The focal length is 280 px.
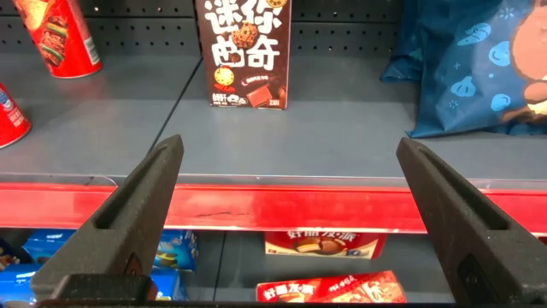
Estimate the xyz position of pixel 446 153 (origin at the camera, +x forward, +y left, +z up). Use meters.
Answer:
(0.264, -0.164, 0.001)

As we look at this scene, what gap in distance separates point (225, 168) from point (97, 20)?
0.373 metres

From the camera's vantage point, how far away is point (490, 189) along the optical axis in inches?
9.22

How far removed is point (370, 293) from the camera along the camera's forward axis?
1.519 feet

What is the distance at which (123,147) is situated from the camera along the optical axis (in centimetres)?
27.6

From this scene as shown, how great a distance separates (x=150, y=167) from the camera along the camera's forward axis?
0.101m

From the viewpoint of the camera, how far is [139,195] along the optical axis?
0.089 meters

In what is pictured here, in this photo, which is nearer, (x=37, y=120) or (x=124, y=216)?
(x=124, y=216)

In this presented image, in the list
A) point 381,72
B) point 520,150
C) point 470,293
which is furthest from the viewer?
point 381,72

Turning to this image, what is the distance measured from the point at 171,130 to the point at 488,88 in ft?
1.009

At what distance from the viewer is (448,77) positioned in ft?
0.883

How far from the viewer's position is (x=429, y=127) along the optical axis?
28.2cm

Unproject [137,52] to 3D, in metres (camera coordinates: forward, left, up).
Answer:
(0.464, 0.228, 0.170)

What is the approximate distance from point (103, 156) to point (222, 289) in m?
0.424

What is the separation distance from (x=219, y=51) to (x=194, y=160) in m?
0.123

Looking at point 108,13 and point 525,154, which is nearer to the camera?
point 525,154

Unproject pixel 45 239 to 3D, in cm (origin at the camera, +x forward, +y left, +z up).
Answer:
(51.3, 42.2, -15.7)

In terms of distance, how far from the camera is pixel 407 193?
0.231 metres

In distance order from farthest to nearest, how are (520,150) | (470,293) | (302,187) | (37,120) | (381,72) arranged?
(381,72)
(37,120)
(520,150)
(302,187)
(470,293)

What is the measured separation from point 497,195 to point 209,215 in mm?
240

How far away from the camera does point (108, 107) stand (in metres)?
0.335

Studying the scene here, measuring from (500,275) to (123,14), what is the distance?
52.6cm

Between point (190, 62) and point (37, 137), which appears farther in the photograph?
point (190, 62)
